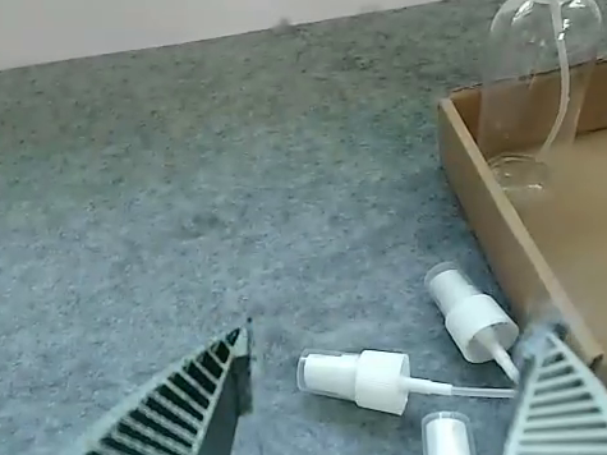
the point at (x=130, y=7) distance from lens: 0.434 metres.
the point at (x=453, y=329) z-depth: 0.233 metres.
the point at (x=212, y=110) depth estimate: 0.382 metres.
camera distance the point at (x=145, y=64) minus the point at (x=576, y=336): 0.245 metres.
